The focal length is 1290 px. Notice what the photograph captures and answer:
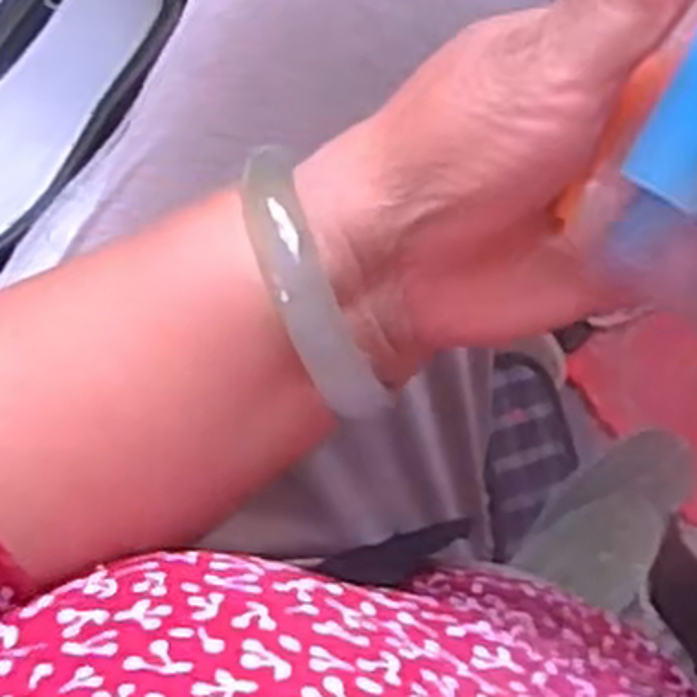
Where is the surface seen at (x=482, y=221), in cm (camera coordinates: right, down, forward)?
(3.1, -2.9, 29.6)

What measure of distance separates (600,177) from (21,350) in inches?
5.63

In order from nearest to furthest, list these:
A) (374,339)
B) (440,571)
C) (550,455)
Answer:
(374,339) → (440,571) → (550,455)

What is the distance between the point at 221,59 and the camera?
392 millimetres

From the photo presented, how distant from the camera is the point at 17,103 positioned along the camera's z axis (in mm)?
739

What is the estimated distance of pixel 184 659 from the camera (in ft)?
0.888

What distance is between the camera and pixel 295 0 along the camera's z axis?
1.249ft

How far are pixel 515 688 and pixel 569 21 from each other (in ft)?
0.494

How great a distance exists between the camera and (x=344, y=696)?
270mm

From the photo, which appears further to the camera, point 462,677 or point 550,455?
point 550,455

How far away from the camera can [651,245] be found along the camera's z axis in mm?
308

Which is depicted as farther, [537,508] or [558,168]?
[537,508]

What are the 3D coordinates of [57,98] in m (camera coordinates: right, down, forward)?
(-0.168, -0.144, 0.735)

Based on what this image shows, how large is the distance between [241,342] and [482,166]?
7.2cm

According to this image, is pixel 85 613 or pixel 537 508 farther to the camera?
pixel 537 508

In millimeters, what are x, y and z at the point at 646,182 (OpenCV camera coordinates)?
(70, -39, 301)

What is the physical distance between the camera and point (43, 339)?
0.307 m

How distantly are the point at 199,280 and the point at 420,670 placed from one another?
0.102 meters

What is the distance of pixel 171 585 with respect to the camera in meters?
0.296

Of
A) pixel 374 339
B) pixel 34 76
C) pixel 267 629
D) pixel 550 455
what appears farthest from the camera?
pixel 550 455

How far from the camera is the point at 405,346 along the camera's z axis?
1.054 feet

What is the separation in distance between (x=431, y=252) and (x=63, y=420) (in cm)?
9.5

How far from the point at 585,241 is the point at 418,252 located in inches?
1.61
